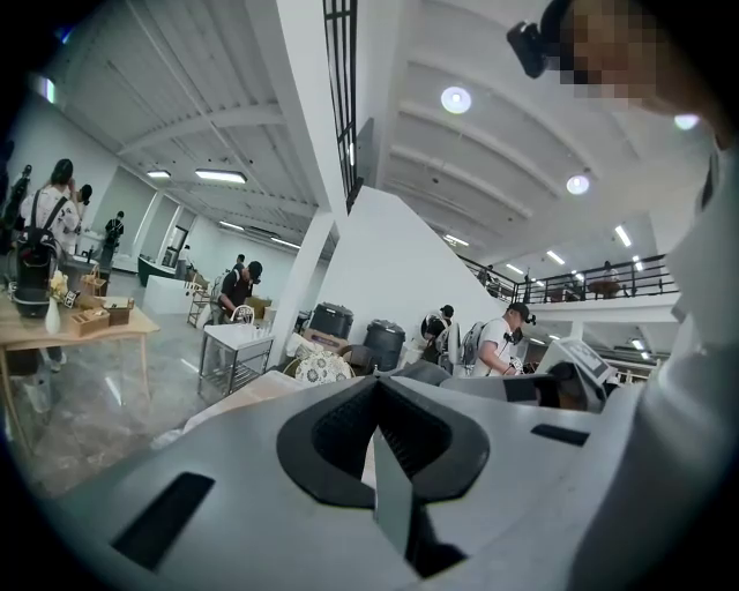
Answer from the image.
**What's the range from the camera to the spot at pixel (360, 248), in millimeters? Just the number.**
3220

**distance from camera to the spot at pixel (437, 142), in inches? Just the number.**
150.7

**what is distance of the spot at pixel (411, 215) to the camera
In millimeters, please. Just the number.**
3339

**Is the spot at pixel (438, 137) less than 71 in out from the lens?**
No

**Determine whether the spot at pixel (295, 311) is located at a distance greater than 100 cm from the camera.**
Yes

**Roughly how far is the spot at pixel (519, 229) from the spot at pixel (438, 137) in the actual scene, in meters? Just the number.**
4.393

